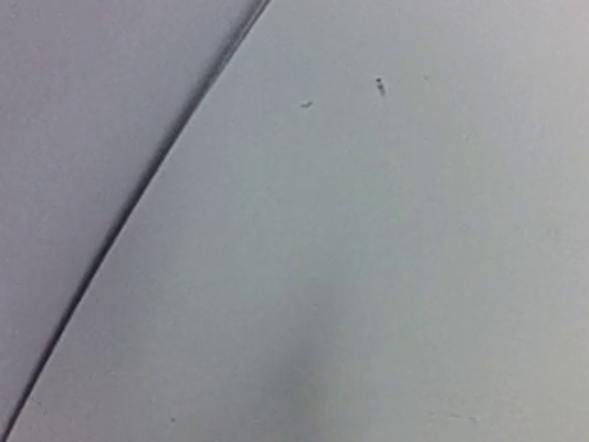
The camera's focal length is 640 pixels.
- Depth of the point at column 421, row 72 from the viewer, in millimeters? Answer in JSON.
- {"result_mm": 398}
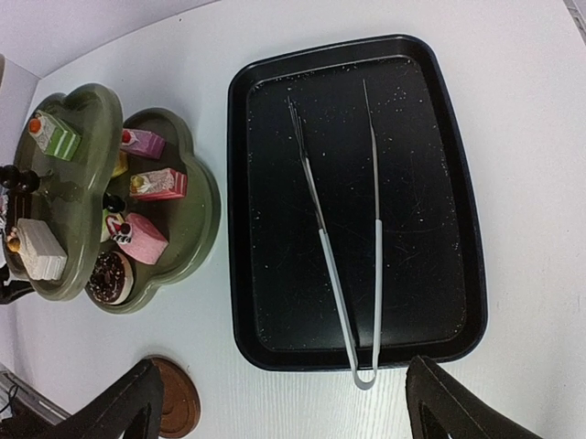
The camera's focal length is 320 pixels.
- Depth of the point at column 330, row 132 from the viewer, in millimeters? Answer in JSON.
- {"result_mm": 328}
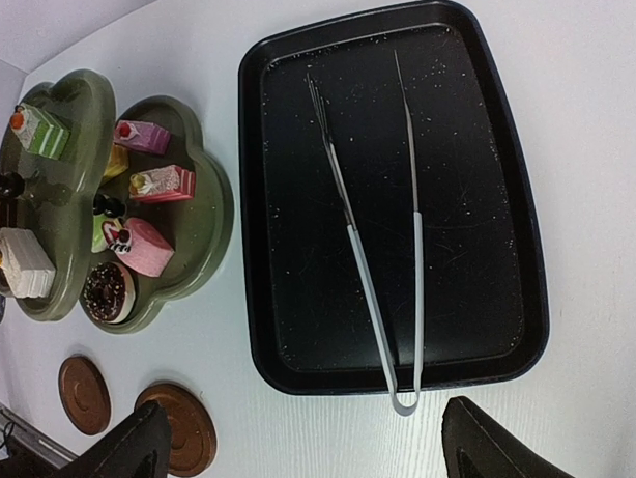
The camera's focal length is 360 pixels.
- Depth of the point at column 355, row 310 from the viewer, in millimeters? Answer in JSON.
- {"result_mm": 291}
